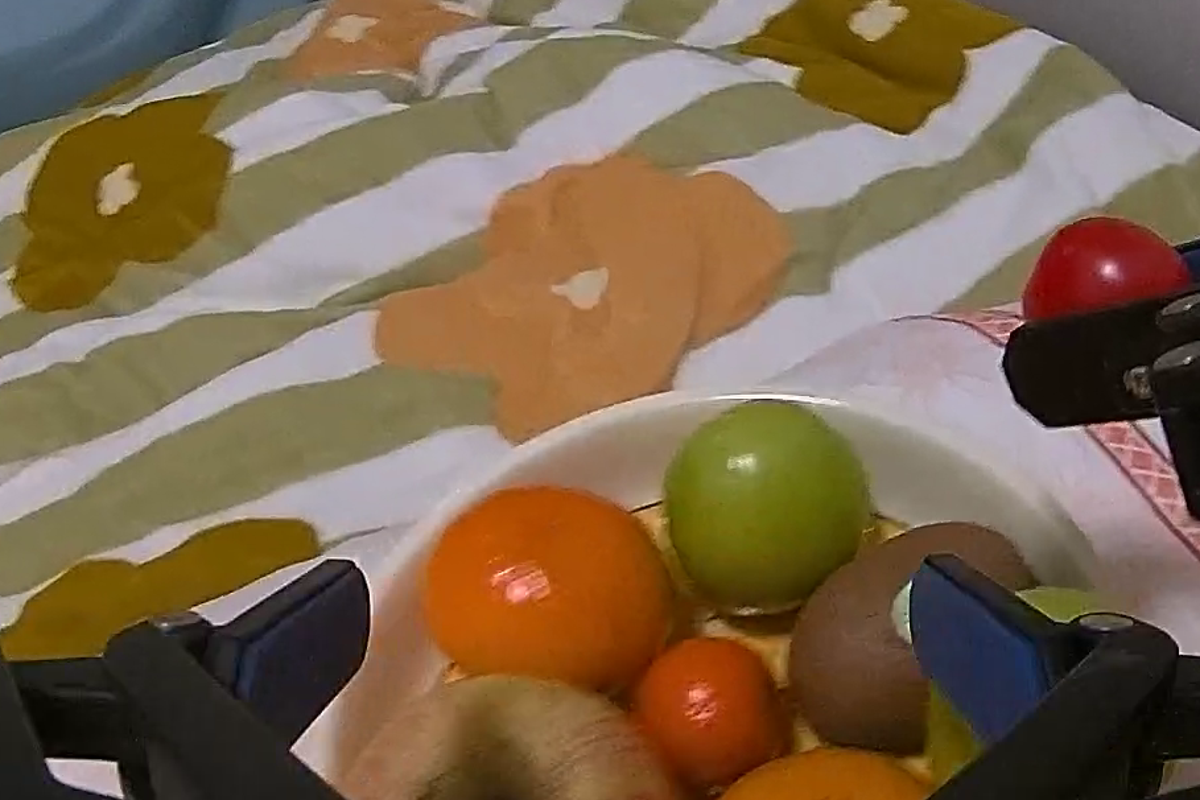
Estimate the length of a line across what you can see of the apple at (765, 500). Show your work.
Real size: about 5.2 cm
Edge pixels: (683, 575), (839, 434)
Size in the image = sqrt((839 - 683)^2 + (575 - 434)^2) = 210 px
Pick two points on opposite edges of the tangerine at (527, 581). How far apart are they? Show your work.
Real size: about 6.1 cm
Edge pixels: (426, 567), (673, 602)
Size in the image = sqrt((673 - 426)^2 + (602 - 567)^2) = 249 px
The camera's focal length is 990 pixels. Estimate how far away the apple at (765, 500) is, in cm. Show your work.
Depth = focal length * real size / size in the image = 990 * 5.2 / 210 = 24.5 cm
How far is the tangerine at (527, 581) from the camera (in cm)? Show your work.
Depth = focal length * real size / size in the image = 990 * 6.1 / 249 = 24.3 cm
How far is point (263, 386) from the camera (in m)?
0.629
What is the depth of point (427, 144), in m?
0.748
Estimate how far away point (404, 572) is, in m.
0.254
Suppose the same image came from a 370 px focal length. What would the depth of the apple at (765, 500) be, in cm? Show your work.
Depth = focal length * real size / size in the image = 370 * 5.2 / 210 = 9.2 cm
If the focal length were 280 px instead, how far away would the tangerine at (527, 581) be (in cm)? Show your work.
Depth = focal length * real size / size in the image = 280 * 6.1 / 249 = 6.9 cm
